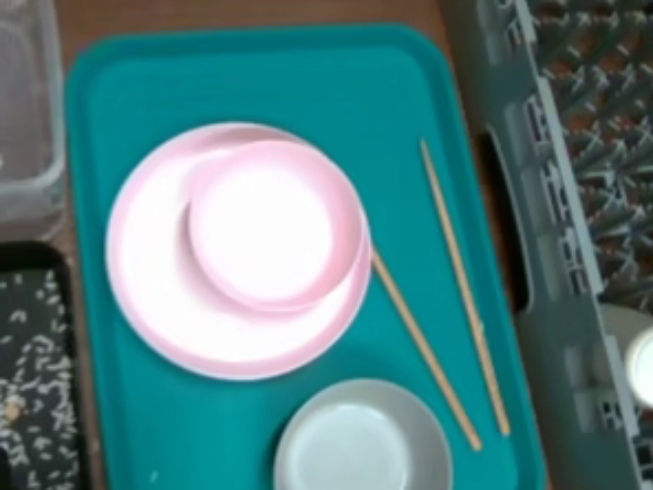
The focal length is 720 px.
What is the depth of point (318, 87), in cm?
58.1
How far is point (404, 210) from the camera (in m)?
0.57
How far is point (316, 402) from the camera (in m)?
0.49
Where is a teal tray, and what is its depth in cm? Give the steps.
Pixel: (347, 84)
Endpoints: (91, 341), (498, 277)
Apparent size = sqrt((498 - 91)^2 + (341 - 277)^2) = 412 px
True size: about 30.4 cm
Distance from the camera = focal length * true size / apparent size = 720 * 30.4 / 412 = 53.1 cm
